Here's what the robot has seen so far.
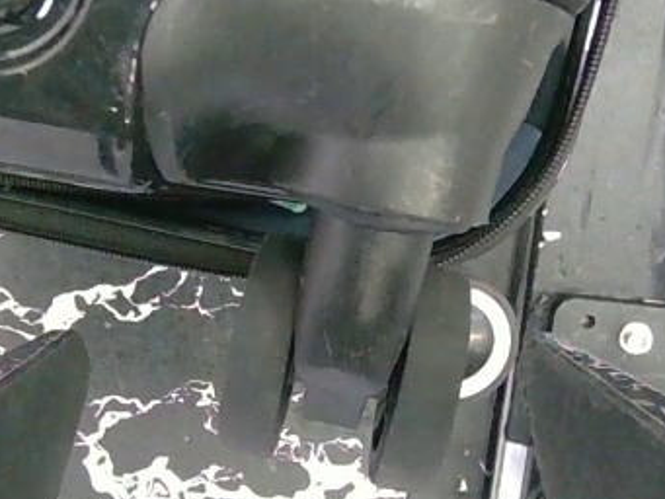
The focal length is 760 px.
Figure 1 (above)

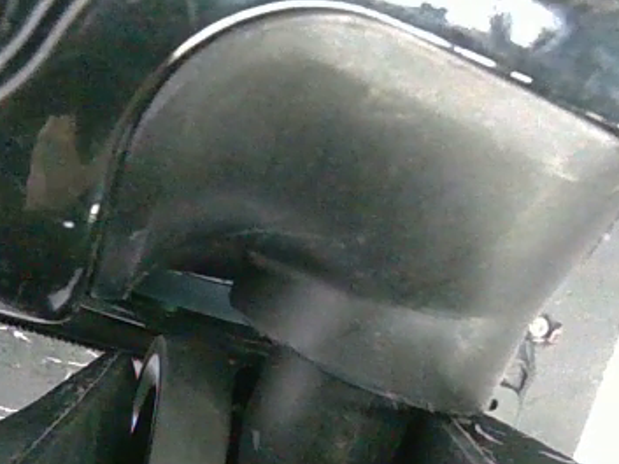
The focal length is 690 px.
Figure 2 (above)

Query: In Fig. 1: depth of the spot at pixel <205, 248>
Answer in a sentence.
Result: The camera is separated from the spot at pixel <205, 248> by 0.229 m.
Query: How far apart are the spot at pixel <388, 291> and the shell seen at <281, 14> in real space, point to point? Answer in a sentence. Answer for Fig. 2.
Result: The straight-line distance between the spot at pixel <388, 291> and the shell seen at <281, 14> is 0.040 m.
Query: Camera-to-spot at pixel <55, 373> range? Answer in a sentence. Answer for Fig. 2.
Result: The camera depth at the spot at pixel <55, 373> is 0.283 m.
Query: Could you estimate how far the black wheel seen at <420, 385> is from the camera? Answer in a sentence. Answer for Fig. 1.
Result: The z-distance from the camera to the black wheel seen at <420, 385> is 0.166 m.
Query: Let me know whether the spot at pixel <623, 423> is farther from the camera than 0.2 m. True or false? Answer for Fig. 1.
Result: false
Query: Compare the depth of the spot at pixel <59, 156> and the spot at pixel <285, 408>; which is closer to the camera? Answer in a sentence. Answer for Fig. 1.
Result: Between the spot at pixel <59, 156> and the spot at pixel <285, 408>, the one more in the foreground is the spot at pixel <59, 156>.
